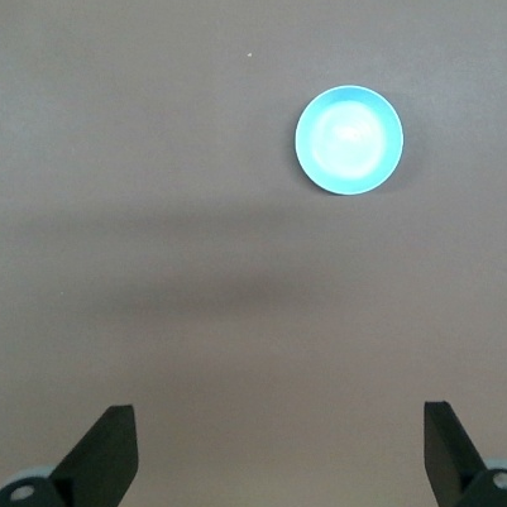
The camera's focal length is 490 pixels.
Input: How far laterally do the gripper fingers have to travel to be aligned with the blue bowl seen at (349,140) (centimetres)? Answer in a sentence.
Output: Laterally, the blue bowl lies away from the gripper tips by 5.8 centimeters to the right.
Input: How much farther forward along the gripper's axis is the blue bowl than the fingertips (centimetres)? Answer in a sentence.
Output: To be level with the blue bowl, the gripper must still advance 43.0 centimeters.
